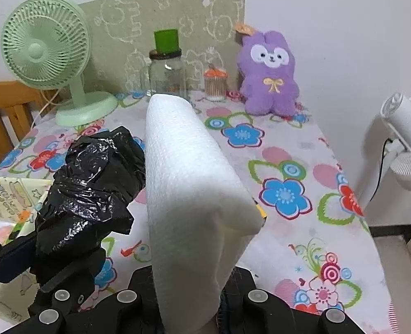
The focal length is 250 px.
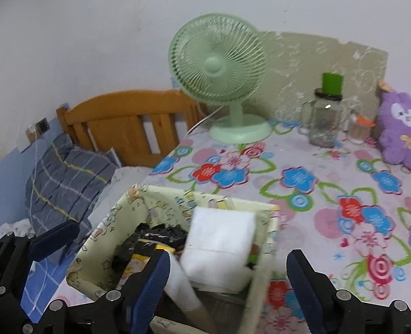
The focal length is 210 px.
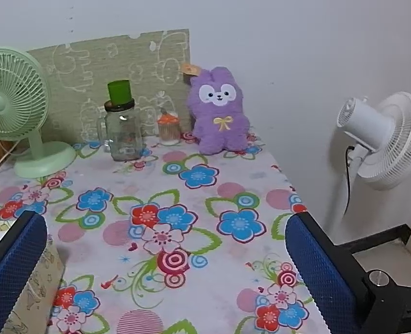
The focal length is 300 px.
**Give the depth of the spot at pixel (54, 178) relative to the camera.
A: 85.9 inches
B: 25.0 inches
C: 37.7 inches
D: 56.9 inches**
B

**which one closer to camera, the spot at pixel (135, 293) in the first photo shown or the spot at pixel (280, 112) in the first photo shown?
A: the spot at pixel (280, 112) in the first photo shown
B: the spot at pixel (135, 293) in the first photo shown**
B

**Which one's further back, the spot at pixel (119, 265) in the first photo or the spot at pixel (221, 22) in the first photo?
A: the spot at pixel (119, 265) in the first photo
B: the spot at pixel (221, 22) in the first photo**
B

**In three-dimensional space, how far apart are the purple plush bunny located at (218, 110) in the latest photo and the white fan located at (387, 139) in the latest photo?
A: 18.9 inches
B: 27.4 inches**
A

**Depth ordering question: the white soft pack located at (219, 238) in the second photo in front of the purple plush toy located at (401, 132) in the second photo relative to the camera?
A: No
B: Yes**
B

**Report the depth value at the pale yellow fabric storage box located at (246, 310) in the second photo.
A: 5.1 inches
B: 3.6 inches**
A

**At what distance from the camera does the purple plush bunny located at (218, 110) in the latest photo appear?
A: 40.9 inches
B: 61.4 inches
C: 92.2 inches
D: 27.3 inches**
D

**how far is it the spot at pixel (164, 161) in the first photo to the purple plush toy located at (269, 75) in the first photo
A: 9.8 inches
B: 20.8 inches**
B

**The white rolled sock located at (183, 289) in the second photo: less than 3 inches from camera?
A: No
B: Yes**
A

